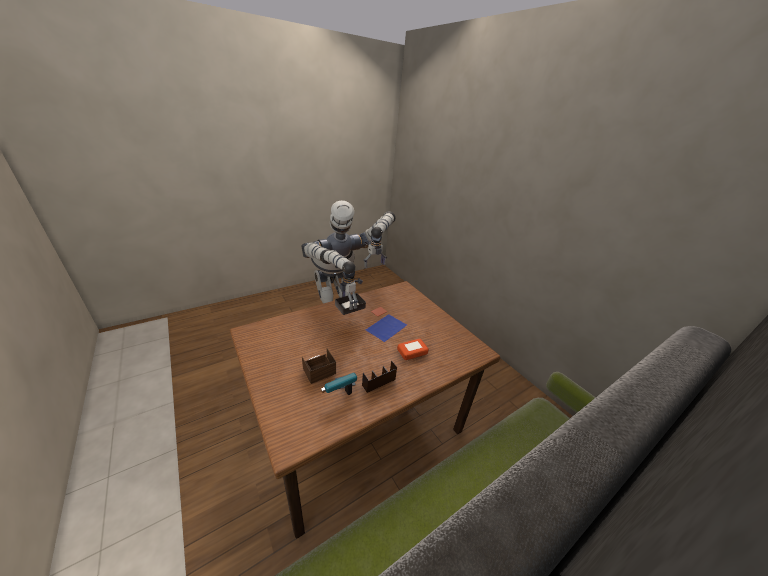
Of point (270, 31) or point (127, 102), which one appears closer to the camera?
point (127, 102)

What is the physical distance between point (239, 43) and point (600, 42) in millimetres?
2370

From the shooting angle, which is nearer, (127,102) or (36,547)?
(36,547)

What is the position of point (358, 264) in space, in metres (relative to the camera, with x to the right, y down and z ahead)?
(-0.327, -0.301, 3.868)

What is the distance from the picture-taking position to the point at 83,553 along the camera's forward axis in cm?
140.7

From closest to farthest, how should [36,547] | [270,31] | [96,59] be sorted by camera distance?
[36,547] < [96,59] < [270,31]

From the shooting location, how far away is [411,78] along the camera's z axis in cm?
287.5

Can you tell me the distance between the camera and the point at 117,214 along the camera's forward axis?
2337mm

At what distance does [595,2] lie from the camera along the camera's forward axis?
1611 millimetres

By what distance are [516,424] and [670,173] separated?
1511mm

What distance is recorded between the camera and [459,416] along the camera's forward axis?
1.993m

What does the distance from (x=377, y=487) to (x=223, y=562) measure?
2.628ft

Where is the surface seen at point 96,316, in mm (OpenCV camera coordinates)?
(-2467, 245, 2592)

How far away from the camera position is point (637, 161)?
5.300 ft

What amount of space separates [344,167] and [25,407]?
281.6 cm

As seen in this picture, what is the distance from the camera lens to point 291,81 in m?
2.525

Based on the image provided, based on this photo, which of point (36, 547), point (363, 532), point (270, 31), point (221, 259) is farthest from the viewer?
point (221, 259)

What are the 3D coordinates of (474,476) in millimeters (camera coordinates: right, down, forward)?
(422, 879, 1408)

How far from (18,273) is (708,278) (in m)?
3.678

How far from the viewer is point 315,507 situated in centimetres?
164.0

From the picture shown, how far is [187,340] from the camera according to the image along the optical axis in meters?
2.618

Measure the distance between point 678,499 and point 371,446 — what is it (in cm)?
192.6
